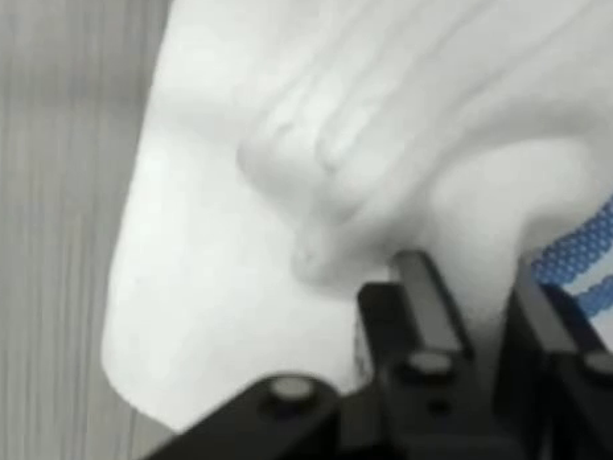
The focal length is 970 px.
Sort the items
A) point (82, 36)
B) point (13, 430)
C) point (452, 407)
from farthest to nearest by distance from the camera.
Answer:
point (13, 430) → point (82, 36) → point (452, 407)

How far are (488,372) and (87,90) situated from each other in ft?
0.310

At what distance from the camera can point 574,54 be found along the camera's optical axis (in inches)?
6.35

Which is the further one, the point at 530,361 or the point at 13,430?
the point at 13,430

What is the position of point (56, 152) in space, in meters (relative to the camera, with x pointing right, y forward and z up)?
(-0.051, 0.196, 0.016)

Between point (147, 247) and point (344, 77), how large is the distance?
0.156ft

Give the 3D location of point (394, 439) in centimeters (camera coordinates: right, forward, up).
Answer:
(1.0, 11.3, -2.4)

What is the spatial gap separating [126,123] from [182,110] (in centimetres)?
3.1

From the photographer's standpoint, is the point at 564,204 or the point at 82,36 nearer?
the point at 564,204

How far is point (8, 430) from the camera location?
223 mm

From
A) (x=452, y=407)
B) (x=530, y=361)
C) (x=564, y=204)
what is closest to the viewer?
(x=452, y=407)

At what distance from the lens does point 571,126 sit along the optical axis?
0.540 ft

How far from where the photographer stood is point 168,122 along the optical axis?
0.555 feet

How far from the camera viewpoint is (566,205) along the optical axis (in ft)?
0.540

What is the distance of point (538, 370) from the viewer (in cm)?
14.0

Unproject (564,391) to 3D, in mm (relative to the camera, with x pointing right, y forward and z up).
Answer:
(34, 130, -21)

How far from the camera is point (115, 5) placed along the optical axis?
184 millimetres

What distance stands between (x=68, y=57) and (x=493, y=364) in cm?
9.9

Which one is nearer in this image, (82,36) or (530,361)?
(530,361)

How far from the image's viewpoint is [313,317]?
18.0cm

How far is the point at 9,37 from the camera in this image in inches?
7.24

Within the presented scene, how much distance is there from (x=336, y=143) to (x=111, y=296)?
5.2cm
